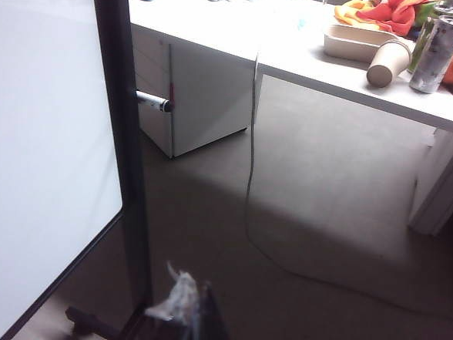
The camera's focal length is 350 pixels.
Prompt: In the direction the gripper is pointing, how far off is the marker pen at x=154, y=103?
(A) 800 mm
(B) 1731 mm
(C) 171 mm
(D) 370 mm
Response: D

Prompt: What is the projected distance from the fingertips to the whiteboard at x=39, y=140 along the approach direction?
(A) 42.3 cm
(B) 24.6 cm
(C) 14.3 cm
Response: B

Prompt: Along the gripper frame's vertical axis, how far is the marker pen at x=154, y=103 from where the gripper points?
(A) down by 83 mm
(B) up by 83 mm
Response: A

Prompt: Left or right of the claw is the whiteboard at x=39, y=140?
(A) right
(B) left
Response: B

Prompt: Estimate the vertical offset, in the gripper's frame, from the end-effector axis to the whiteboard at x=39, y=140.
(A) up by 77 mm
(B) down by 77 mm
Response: B

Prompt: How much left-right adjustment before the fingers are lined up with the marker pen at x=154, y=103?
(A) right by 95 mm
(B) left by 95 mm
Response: B

